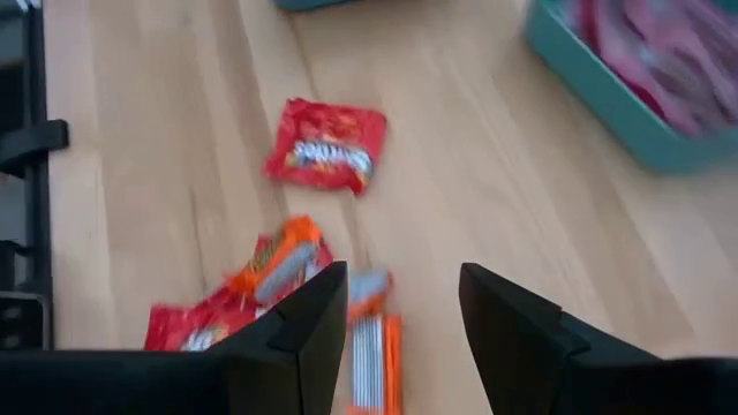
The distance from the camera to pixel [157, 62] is 33.2 cm.
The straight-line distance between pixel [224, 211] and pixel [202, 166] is 4.4 cm.
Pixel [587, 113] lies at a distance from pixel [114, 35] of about 42.4 cm.
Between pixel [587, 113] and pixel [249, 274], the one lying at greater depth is pixel [587, 113].
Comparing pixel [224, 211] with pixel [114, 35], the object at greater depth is pixel [114, 35].
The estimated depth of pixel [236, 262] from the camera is 27.3 cm.
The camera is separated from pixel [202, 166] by 29.8 cm.
